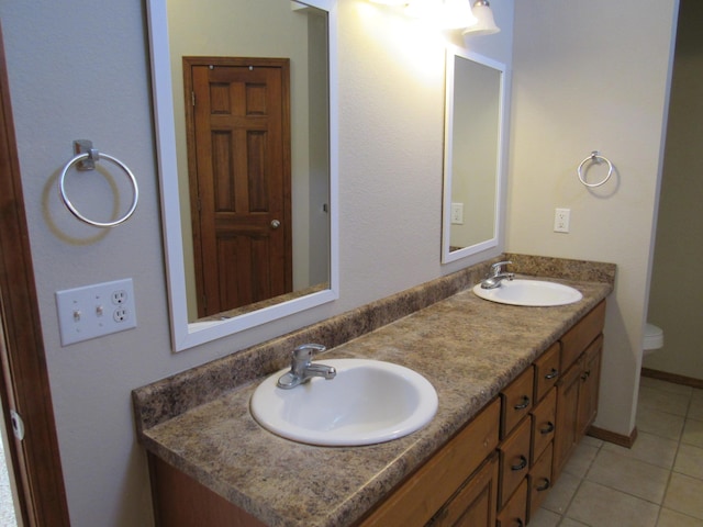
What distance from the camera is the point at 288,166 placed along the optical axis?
1361 mm

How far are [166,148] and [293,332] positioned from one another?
606 mm

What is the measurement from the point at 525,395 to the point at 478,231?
0.99 meters

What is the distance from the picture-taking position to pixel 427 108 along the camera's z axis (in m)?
1.87

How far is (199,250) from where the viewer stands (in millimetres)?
1169

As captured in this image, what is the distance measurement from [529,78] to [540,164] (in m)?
0.42

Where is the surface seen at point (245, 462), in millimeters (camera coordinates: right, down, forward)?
(-199, 375, 938)

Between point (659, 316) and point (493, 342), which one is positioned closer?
point (493, 342)

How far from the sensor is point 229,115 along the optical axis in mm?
1217

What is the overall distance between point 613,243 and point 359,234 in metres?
1.38

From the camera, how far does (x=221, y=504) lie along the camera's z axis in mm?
958

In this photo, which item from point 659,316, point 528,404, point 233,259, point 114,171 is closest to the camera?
point 114,171

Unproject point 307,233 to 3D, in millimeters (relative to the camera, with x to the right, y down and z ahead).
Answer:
(-128, -87, 1432)

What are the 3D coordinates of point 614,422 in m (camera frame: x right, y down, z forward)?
(1.29, 0.78, 2.45)

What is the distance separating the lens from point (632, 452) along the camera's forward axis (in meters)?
2.38

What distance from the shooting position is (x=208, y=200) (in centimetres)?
118

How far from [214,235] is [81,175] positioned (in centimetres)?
35

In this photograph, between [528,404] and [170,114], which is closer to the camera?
[170,114]

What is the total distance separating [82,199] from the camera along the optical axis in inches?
36.3

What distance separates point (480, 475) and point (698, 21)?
2.92 m

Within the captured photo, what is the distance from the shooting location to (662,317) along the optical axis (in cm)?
310

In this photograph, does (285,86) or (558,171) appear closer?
(285,86)

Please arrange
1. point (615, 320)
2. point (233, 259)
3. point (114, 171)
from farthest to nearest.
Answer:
point (615, 320) > point (233, 259) > point (114, 171)
